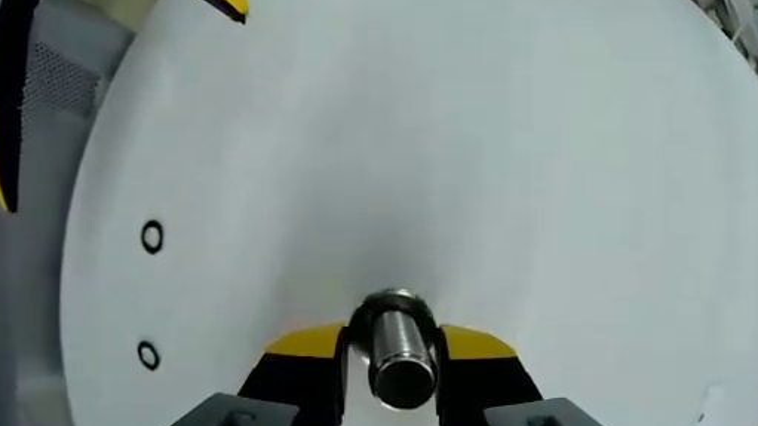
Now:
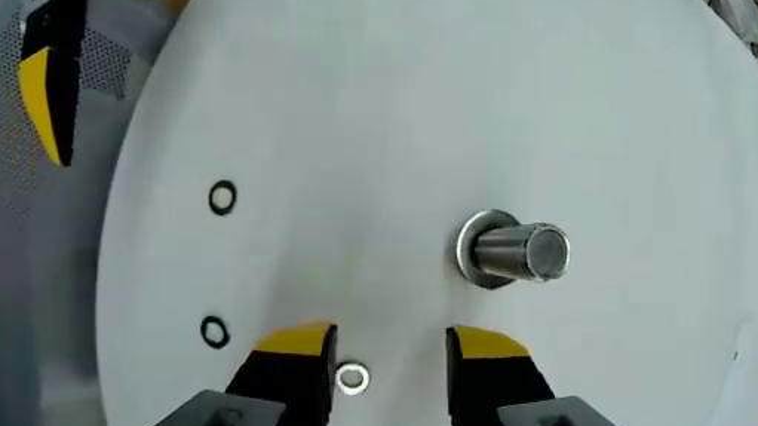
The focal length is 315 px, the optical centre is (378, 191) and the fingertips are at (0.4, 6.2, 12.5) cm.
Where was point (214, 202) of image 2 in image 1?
[146, 240]
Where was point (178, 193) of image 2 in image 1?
[117, 229]
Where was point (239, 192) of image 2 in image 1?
[166, 233]
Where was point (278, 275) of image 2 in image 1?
[202, 308]
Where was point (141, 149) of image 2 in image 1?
[95, 175]
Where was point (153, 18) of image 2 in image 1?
[109, 40]
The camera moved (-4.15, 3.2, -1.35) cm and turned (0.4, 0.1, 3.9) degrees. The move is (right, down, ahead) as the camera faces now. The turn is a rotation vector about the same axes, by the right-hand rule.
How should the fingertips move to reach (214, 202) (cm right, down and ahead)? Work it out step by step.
Match in image 1: (146, 240)
Lens distortion: too large to triangulate
Depth ≈ 15.9 cm
Right of the camera ≈ -9.2 cm
Down from the camera ≈ 0.7 cm
From the fingertips = (right, down, depth) − fingertips = (-9.2, 0.7, 15.9) − (0.4, 6.2, 12.5) = (-9.6, -5.5, 3.4) cm
Would closing now pinch that exact spot? no
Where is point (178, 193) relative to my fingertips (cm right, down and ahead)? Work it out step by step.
Match in image 1: (117, 229)
Lens distortion: too large to triangulate
Depth ≈ 16.0 cm
Right of the camera ≈ -11.9 cm
Down from the camera ≈ 0.2 cm
From the fingertips = (right, down, depth) − fingertips = (-11.9, 0.2, 16.0) − (0.4, 6.2, 12.5) = (-12.3, -6.0, 3.5) cm
Would closing now pinch that exact spot? no
